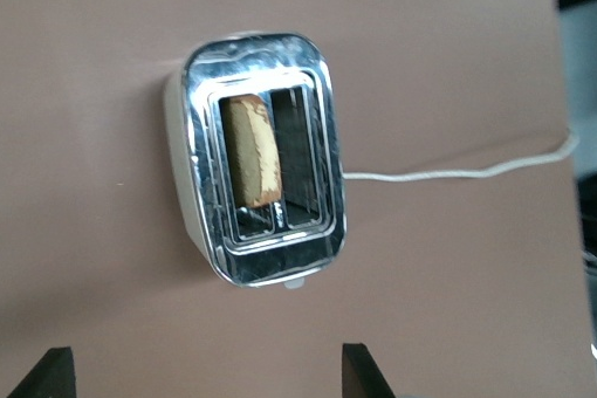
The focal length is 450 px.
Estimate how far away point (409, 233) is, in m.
0.699
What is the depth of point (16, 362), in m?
0.573
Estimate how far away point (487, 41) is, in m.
0.696
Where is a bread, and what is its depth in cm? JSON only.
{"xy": [248, 130], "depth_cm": 40.7}
